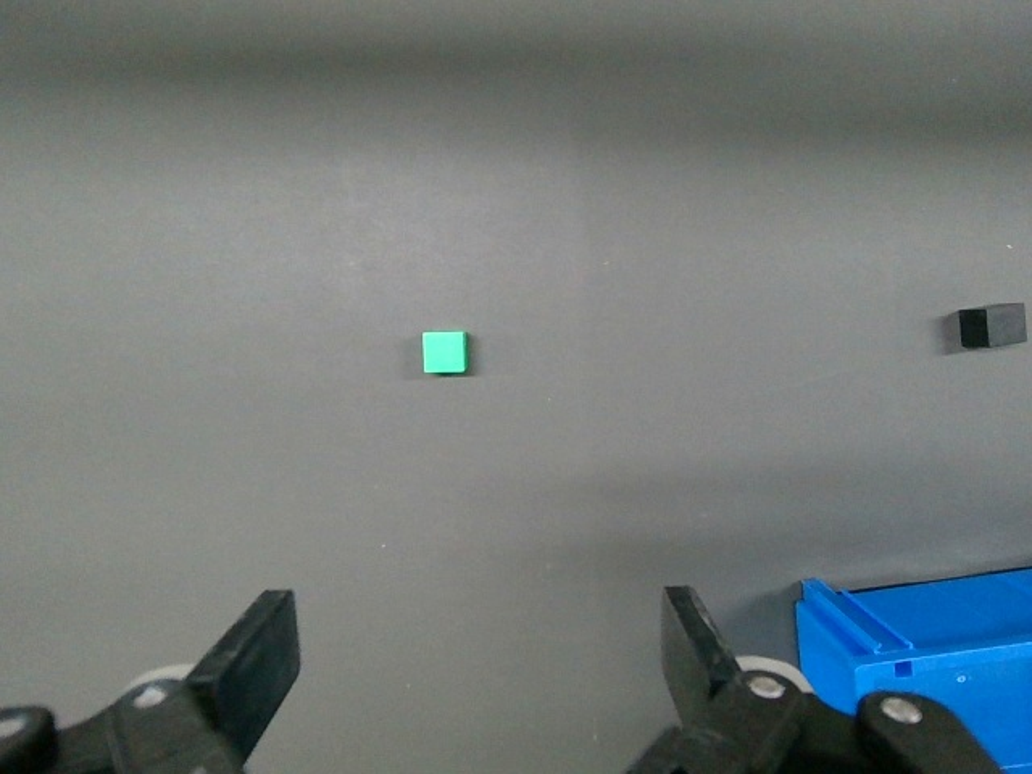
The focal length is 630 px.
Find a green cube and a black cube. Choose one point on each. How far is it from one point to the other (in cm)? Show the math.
Green cube: at (442, 345), depth ≈ 54.6 cm
Black cube: at (997, 323), depth ≈ 54.5 cm
Difference in the image plane ≈ 48.8 cm
Depth difference = 54.6 − 54.5 = 0.1 cm
Straight-line distance = √(difference in the image plane² + depth difference²) = √(48.8² + 0.1²) = 48.8 cm
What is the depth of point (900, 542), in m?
0.599
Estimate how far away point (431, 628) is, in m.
0.606
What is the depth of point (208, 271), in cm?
56.7
